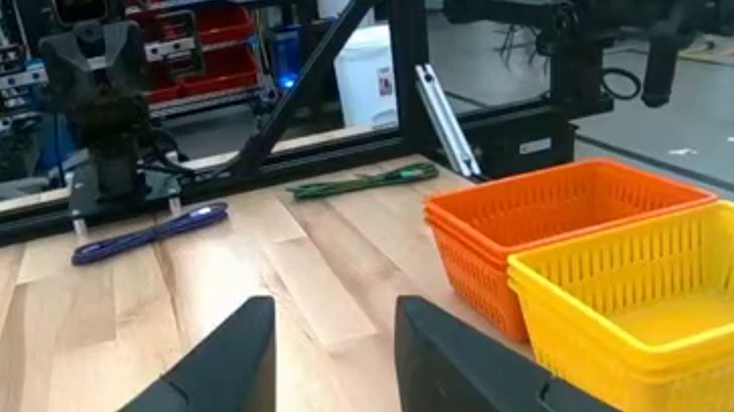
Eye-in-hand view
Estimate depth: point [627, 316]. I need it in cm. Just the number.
43.1
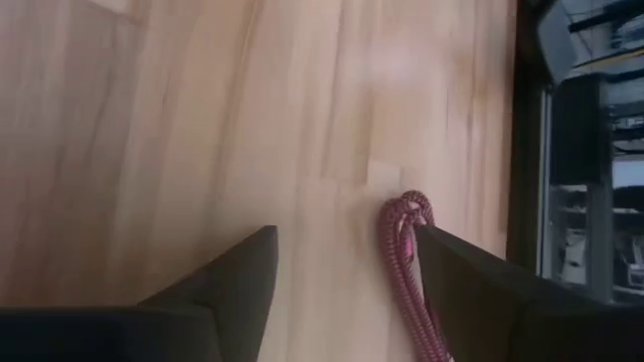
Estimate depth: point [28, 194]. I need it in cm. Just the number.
7.0
